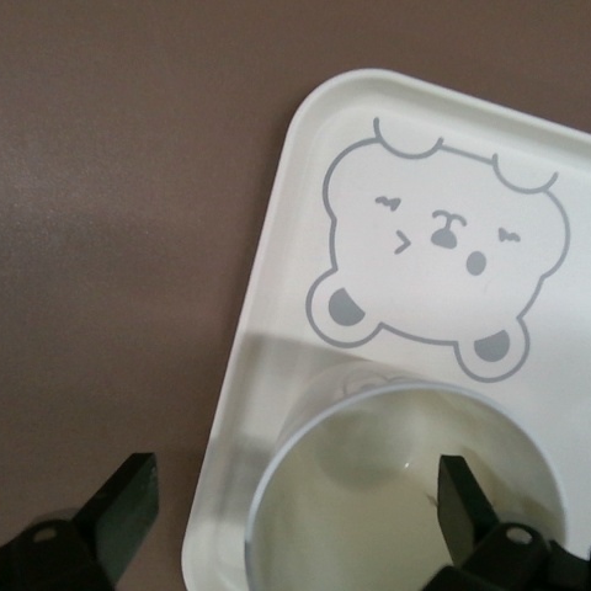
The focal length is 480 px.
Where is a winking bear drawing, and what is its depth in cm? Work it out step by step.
Location: (441, 259)
Edges: (330, 223), (540, 289)
Apparent size = sqrt((540 - 330)^2 + (289 - 223)^2) = 220 px
Actual size: about 9.1 cm
Depth = focal length * actual size / apparent size = 480 * 9.1 / 220 = 19.9 cm
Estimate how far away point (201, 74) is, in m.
0.183
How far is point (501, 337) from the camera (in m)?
0.196
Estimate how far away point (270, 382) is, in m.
0.187
